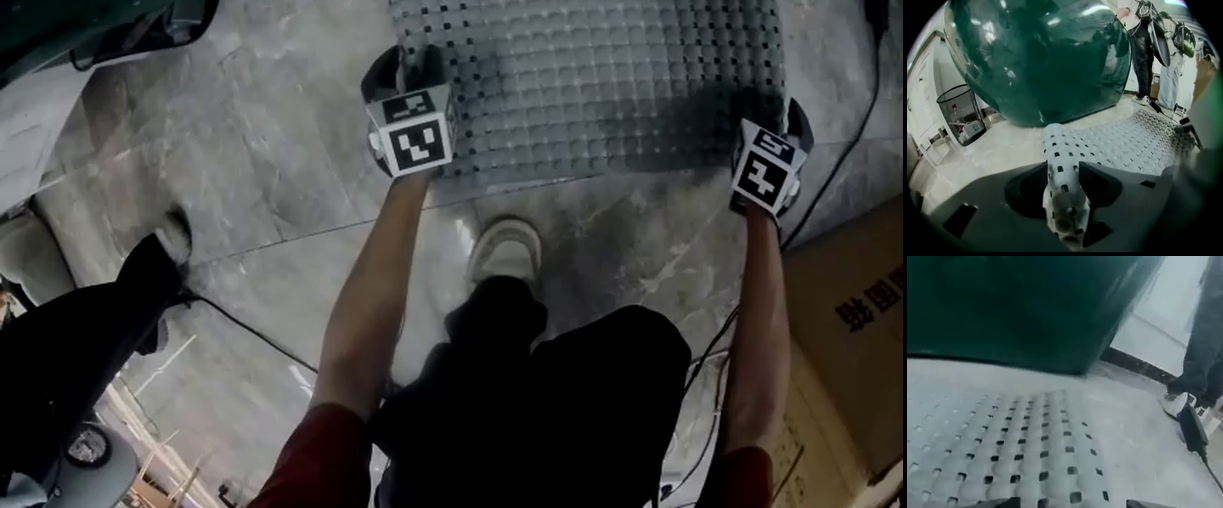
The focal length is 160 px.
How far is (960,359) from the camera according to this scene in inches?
15.19

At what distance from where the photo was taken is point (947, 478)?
0.338ft

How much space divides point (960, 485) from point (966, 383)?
0.23 m

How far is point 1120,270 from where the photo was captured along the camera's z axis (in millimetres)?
348

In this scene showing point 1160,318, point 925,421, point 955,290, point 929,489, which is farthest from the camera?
point 1160,318

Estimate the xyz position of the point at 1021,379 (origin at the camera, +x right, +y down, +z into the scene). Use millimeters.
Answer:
(-100, -7, 373)

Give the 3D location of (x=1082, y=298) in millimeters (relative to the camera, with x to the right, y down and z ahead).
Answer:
(39, -195, 367)

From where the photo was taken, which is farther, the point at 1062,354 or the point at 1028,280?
the point at 1062,354

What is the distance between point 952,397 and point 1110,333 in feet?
1.38

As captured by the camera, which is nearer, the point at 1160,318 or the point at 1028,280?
the point at 1028,280

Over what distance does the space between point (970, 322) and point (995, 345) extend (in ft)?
0.25

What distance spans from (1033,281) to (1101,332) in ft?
0.71

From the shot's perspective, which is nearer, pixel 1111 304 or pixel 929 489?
pixel 929 489

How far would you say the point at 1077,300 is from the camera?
367 millimetres

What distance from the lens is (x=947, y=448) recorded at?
0.402ft

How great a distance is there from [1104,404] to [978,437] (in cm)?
28.6

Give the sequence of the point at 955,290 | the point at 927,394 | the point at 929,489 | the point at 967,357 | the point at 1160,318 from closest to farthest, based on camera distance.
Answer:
the point at 929,489
the point at 927,394
the point at 955,290
the point at 967,357
the point at 1160,318

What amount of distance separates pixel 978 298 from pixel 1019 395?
221 mm

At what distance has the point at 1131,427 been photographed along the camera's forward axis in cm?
31.5

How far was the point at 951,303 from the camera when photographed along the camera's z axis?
295 mm

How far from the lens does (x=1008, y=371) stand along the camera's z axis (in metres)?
0.40

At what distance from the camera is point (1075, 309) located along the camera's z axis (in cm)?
37.8

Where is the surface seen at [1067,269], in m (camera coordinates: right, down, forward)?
(0.004, -0.238, 0.320)
